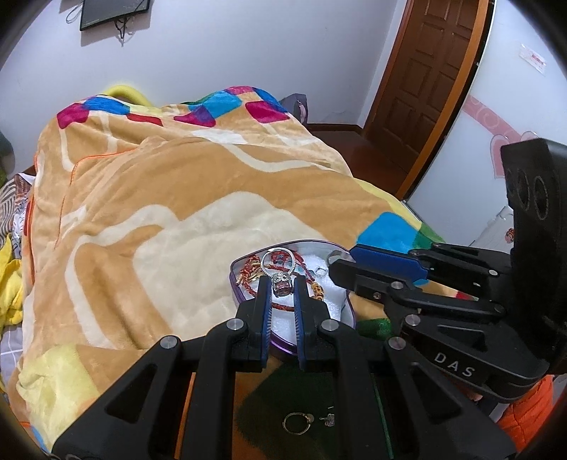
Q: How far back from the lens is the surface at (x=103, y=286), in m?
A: 0.137 m
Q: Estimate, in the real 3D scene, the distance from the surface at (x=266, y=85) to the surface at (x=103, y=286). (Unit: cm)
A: 153.8 cm
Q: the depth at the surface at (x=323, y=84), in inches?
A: 57.6 in
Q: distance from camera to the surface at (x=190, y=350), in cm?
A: 6.8 cm
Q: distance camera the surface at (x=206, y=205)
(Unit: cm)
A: 22.2 cm
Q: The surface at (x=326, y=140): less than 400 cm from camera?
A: yep
